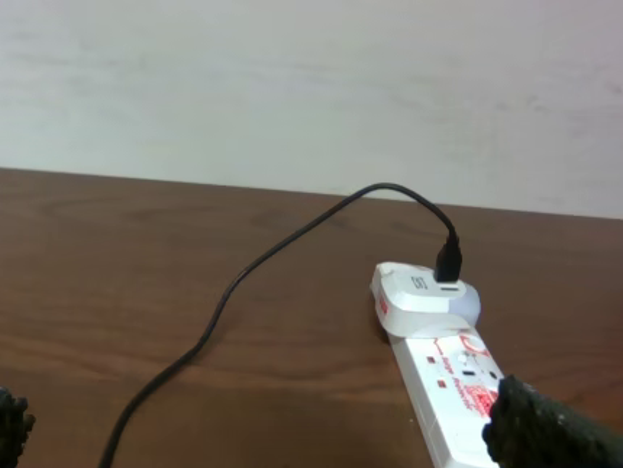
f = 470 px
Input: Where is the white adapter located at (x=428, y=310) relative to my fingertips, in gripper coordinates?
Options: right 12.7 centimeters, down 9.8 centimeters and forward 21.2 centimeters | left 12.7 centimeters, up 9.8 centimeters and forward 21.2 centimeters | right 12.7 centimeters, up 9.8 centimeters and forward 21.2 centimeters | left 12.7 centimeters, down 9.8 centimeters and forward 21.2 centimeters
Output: right 12.7 centimeters, down 9.8 centimeters and forward 21.2 centimeters
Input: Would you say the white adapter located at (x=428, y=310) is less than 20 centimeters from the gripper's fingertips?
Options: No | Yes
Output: No
